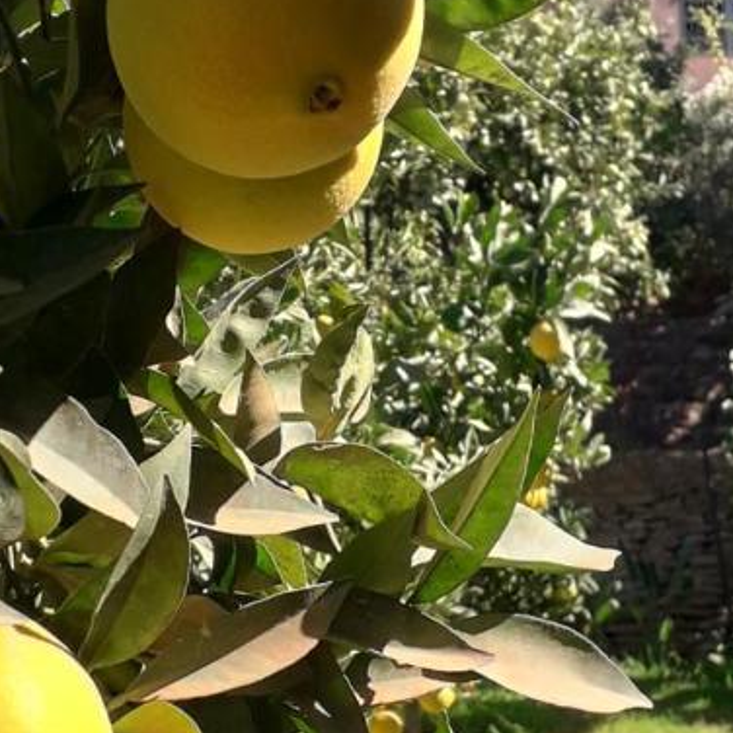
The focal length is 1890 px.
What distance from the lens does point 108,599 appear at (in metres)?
0.54

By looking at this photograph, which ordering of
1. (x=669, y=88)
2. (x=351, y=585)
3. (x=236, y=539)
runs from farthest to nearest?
(x=669, y=88) > (x=236, y=539) > (x=351, y=585)

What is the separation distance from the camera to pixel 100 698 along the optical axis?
0.52 m

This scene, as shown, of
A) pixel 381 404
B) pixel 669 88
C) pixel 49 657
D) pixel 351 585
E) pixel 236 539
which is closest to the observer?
pixel 49 657

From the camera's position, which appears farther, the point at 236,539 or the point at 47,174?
the point at 236,539

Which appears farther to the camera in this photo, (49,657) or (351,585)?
(351,585)

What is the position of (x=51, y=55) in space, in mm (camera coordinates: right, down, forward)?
(-113, -112, 682)

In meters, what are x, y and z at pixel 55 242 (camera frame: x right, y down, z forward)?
(-0.09, -0.03, 0.53)

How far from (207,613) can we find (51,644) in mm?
100

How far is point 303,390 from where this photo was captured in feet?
2.86

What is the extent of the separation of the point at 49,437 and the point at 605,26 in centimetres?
1015

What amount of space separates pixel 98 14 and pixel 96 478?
151mm

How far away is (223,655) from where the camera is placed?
1.82 feet

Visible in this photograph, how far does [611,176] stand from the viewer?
888cm

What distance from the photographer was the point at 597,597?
26.3ft

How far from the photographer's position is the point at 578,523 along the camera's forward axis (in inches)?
255

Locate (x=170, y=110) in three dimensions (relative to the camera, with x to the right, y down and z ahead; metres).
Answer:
(-0.05, -0.07, 0.52)

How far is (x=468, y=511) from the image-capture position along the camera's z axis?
653 millimetres

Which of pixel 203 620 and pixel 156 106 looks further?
pixel 203 620

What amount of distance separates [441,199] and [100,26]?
750 cm

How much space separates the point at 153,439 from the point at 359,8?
31cm

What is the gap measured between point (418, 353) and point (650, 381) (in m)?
5.72

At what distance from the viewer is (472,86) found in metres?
8.14
